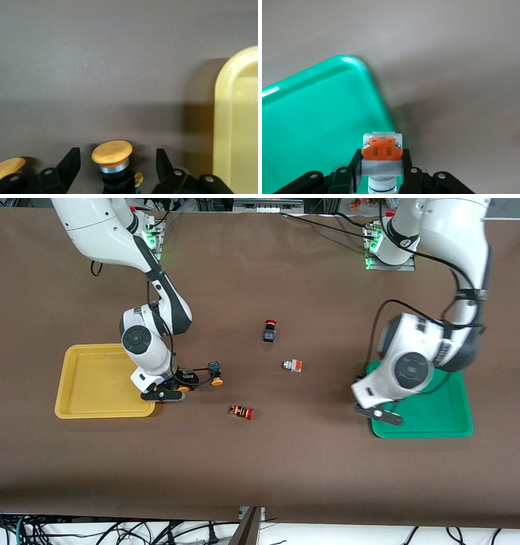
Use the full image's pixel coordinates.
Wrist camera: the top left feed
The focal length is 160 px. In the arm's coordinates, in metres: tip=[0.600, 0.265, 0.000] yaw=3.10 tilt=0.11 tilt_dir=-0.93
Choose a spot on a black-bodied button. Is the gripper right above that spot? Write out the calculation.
Black-bodied button: at (113, 162)
Spot straight below the gripper: (119, 154)
Offset right in the image: about -0.002 m
Offset up in the image: about 0.002 m
Image right, in the arm's axes = (cos(yaw), sin(yaw)) = (cos(3.10), sin(3.10)) = (-0.999, 0.042)
Image up, in the arm's axes = (-sin(yaw), cos(yaw)) = (-0.042, -0.999)
Move = offset right * image right + offset up * image up = -0.002 * (-0.999, 0.042) + 0.002 * (-0.042, -0.999) = (0.002, -0.002) m
Target = tip + move = (0.600, 0.265) + (0.002, -0.002) = (0.602, 0.263) m
Distance to move = sqrt(0.002^2 + (-0.002)^2) = 0.003 m
Lined up (within 0.02 m)? 0.003 < 0.02, so yes
